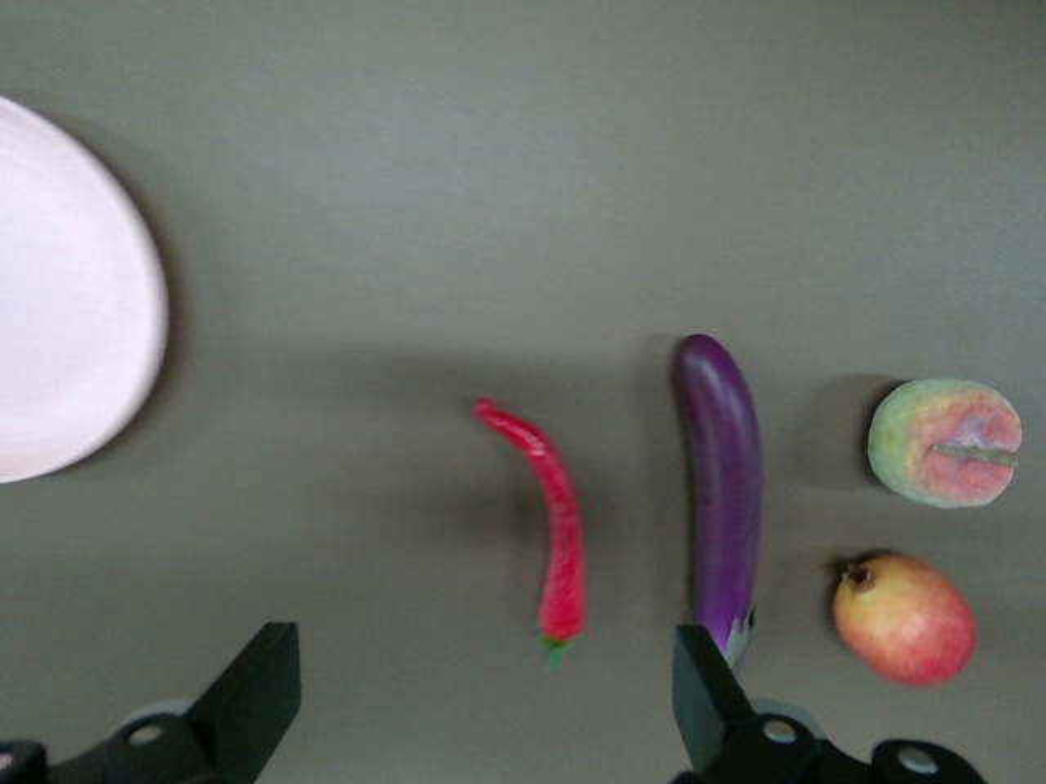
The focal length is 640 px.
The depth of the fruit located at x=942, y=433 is 35.0 centimeters.
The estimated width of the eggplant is 4.0 centimeters.
